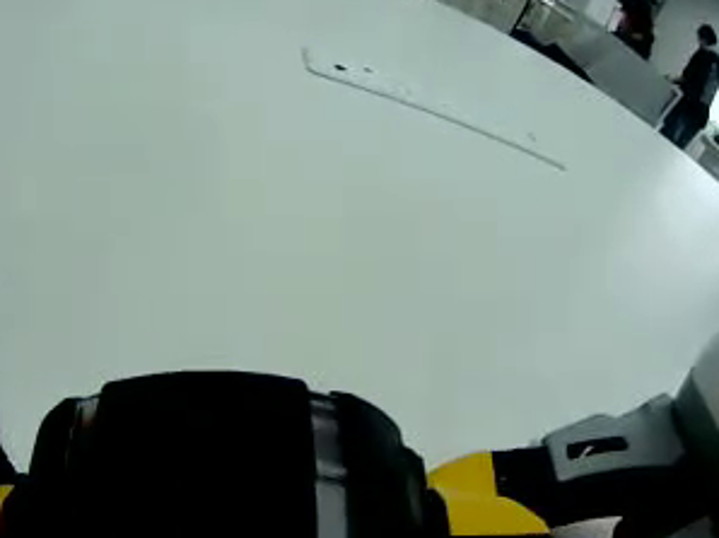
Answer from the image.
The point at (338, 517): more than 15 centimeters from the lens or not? no
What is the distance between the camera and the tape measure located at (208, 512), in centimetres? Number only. 7.6
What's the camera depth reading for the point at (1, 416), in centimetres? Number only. 12.3
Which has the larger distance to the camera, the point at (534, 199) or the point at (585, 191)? point at (585, 191)
